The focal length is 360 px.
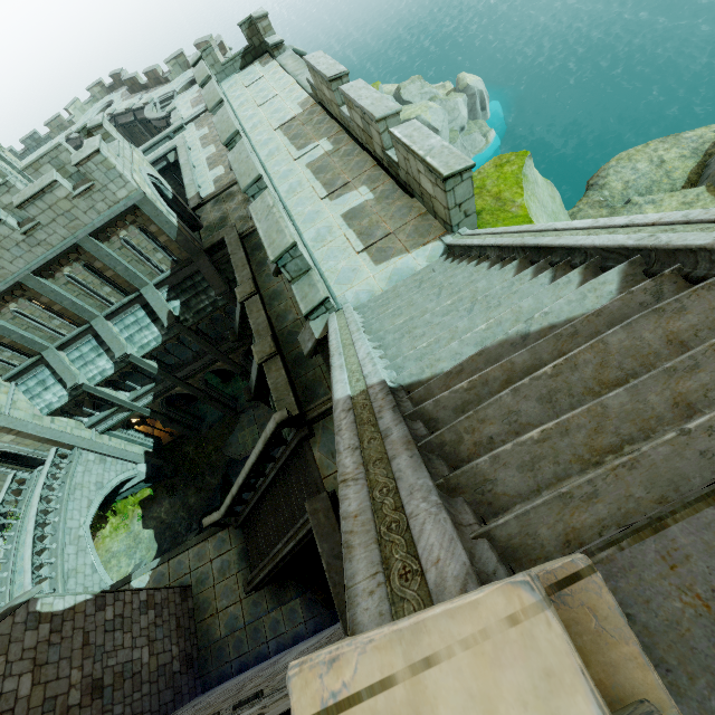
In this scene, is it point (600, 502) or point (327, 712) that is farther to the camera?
point (600, 502)

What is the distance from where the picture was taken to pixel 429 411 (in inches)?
106

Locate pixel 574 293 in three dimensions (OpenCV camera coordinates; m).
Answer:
(1.78, -0.53, 2.94)

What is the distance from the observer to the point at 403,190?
28.0ft

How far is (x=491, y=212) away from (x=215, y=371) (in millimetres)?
24019

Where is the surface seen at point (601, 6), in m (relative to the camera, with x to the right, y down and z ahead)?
(40.26, -57.96, 58.97)

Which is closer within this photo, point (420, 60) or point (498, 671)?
point (498, 671)

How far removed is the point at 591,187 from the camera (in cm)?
1238

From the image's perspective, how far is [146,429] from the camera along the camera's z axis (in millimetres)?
27125

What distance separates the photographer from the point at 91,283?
17422 millimetres

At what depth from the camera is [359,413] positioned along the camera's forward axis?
2980 millimetres

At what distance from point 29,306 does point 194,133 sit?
1954 cm

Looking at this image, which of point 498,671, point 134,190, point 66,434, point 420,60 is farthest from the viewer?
point 420,60

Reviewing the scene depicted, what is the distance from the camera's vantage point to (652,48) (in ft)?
149

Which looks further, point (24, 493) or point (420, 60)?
point (420, 60)

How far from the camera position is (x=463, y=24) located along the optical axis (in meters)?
65.8

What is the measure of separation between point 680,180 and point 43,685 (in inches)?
922

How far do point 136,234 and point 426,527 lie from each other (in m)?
19.4

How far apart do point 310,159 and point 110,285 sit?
13.2 m

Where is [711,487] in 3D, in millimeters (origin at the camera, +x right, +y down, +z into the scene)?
(1407, 518, 1423)

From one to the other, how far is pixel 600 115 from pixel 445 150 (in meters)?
53.7

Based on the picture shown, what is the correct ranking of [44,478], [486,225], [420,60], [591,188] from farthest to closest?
[420,60] → [44,478] → [591,188] → [486,225]

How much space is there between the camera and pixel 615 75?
148 ft
